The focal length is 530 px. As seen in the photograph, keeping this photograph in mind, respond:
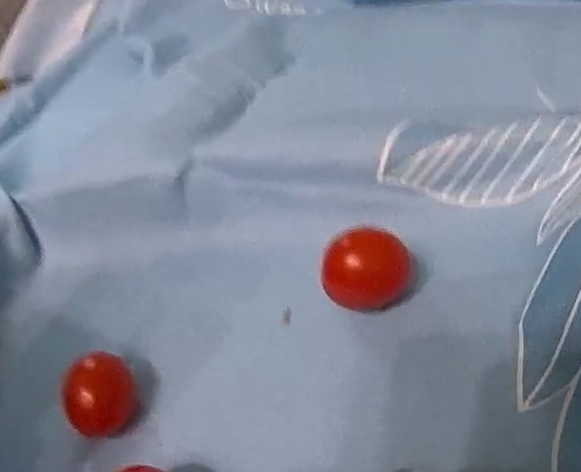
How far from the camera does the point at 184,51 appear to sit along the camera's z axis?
1.281 ft

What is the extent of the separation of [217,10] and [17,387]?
1.173ft

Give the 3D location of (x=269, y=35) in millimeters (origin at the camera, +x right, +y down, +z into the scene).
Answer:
(-22, -144, 362)

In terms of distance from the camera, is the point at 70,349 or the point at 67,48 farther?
the point at 67,48

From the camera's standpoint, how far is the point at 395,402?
0.151 metres

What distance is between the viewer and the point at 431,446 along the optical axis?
0.448ft

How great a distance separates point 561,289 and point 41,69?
582mm

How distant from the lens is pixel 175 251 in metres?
0.227

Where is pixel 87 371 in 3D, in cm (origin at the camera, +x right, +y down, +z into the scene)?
(-7.0, 4.1, 16.6)

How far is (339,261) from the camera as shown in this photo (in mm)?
170

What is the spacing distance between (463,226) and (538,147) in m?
0.042

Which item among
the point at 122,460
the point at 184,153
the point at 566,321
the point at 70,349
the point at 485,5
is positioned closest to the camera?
the point at 566,321

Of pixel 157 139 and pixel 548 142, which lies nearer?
pixel 548 142

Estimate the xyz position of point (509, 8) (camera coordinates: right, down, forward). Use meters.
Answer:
(0.155, -0.187, 0.364)

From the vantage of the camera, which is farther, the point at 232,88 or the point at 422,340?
the point at 232,88

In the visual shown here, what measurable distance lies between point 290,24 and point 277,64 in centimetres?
9.4

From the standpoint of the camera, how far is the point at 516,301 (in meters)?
0.160

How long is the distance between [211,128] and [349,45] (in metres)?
0.138

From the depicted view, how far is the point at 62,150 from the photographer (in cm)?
33.1

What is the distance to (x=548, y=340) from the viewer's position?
0.144 meters

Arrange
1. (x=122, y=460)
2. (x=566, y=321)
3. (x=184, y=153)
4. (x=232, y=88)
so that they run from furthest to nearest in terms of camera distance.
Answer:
(x=232, y=88)
(x=184, y=153)
(x=122, y=460)
(x=566, y=321)

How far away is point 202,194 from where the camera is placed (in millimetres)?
224

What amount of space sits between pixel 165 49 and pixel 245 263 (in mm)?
251
